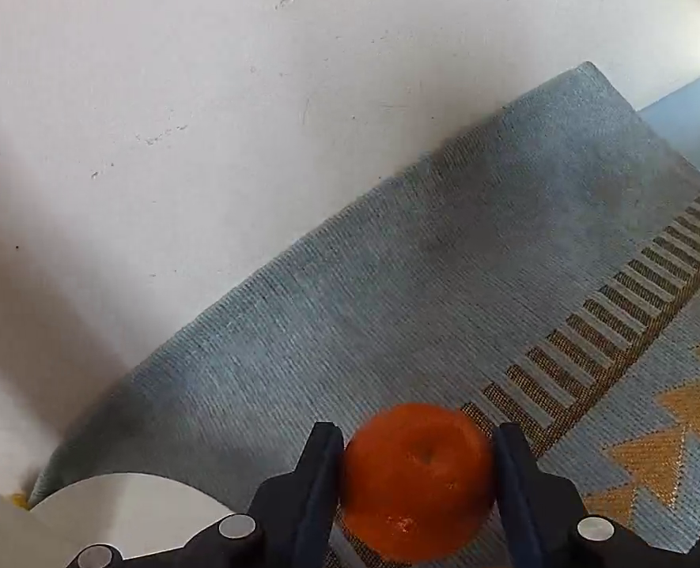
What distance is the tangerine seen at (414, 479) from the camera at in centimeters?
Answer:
10.0 cm
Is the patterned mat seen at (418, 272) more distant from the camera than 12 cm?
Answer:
Yes
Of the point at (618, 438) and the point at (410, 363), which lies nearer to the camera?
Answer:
The point at (618, 438)
